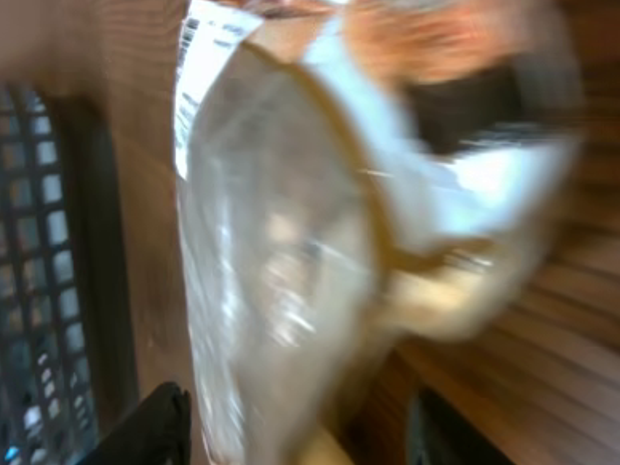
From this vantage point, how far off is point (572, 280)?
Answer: Around 0.101 m
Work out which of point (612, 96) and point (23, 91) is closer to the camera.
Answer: Point (612, 96)
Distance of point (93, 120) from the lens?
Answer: Around 0.458 m
